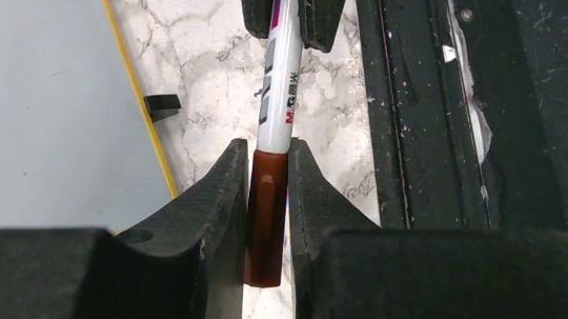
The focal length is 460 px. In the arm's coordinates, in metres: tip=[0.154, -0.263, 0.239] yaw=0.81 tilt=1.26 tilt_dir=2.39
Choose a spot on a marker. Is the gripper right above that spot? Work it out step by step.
Marker: pixel (266, 203)
Where the gripper would land: (269, 150)
Offset right in the picture ≈ 0.000 m
Offset up in the picture ≈ -0.019 m
Picture right, in the arm's axes = (cos(yaw), sin(yaw)) = (cos(0.81), sin(0.81)) = (0.689, 0.724)
Picture up, in the arm's axes = (-sin(yaw), cos(yaw)) = (-0.724, 0.689)
Move = offset right × picture right + offset up × picture up = 0.000 × (0.689, 0.724) + (-0.019) × (-0.724, 0.689) = (0.014, -0.013) m
New position = tip + move = (0.154, -0.263) + (0.014, -0.013) = (0.168, -0.276) m
Distance to move = √(0.014² + (-0.013)²) = 0.019 m
Lined up (within 0.02 m)? 0.019 < 0.02, so yes
